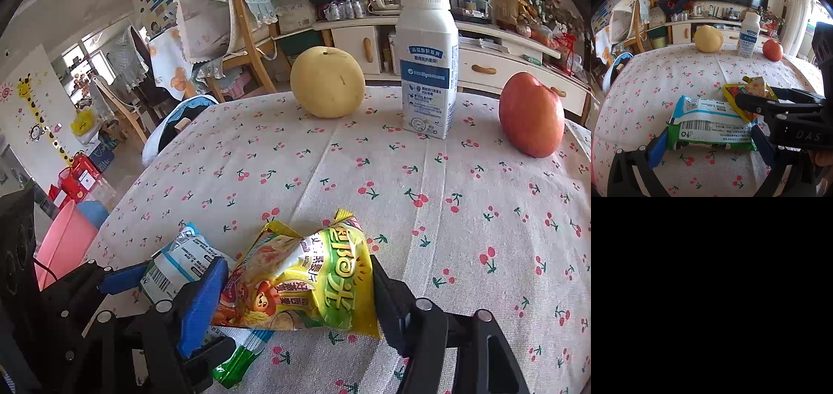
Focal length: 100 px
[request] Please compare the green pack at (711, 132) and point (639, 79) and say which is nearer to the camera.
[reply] the green pack at (711, 132)
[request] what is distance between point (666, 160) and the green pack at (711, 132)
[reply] approximately 2.7 inches
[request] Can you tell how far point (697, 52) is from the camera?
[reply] approximately 9.8 inches
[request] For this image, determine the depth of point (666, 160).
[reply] approximately 3.5 inches
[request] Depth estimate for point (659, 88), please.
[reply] approximately 6.3 inches
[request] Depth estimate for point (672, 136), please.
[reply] approximately 3.6 inches
